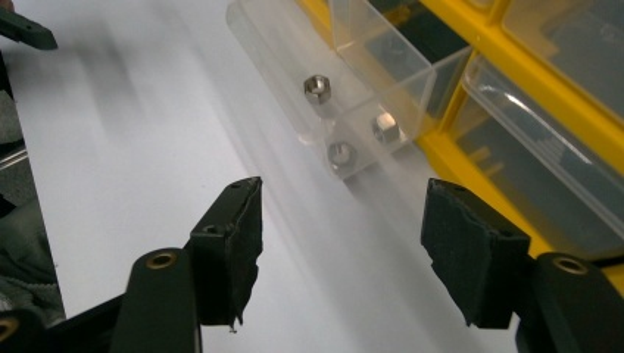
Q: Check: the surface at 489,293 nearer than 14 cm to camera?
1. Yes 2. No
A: 1
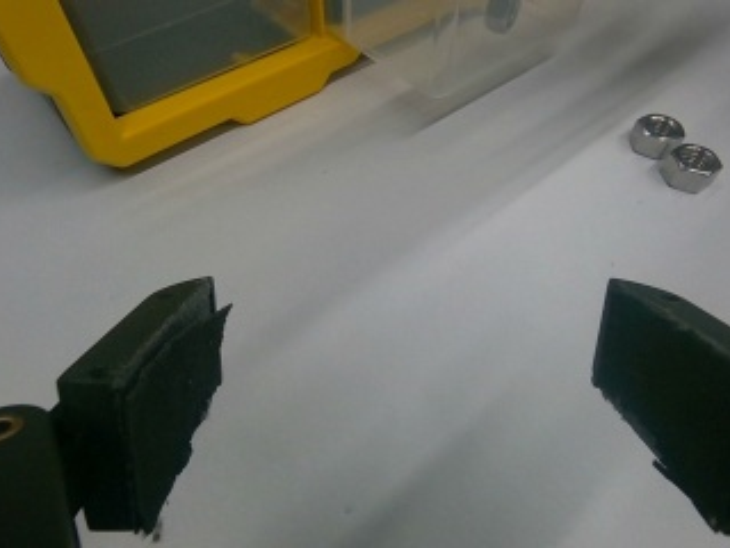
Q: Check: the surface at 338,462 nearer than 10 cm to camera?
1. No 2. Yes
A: 1
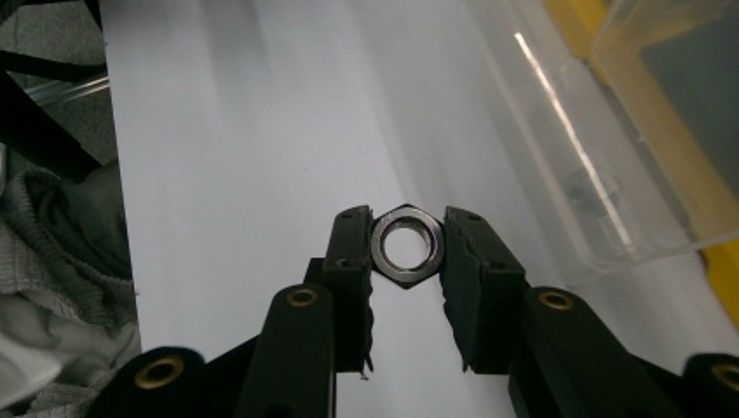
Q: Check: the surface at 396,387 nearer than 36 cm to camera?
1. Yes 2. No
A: 1
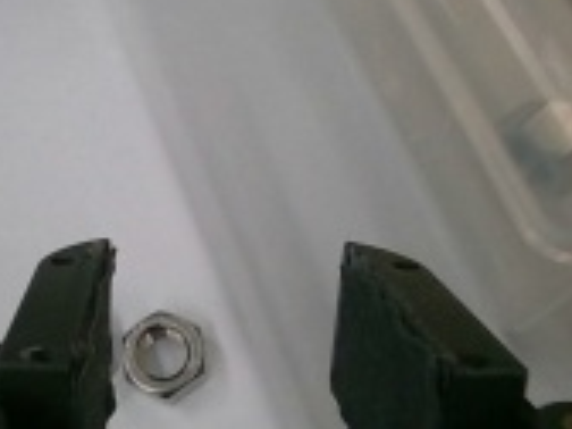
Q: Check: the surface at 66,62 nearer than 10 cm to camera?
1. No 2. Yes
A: 1
